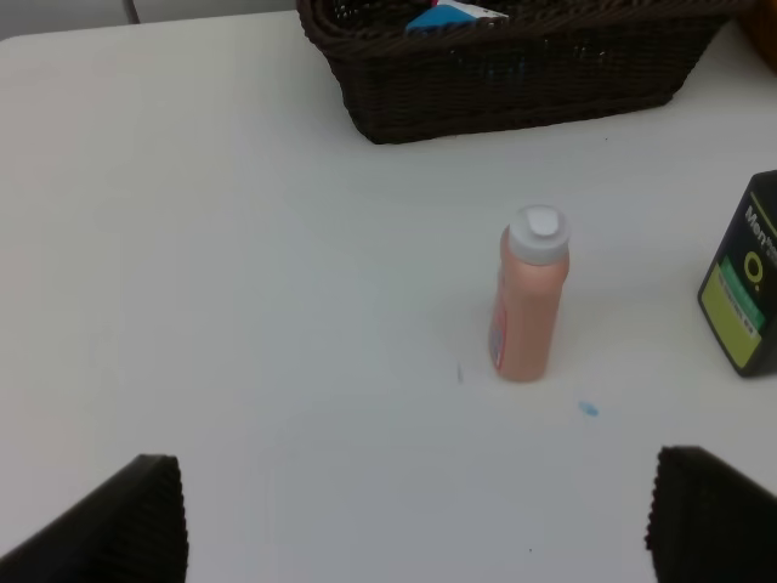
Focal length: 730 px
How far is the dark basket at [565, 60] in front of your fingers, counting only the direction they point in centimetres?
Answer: 41.5
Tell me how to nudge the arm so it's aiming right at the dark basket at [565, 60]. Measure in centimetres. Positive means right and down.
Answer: [11.3, -2.7]
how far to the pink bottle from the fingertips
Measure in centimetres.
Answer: 23.1
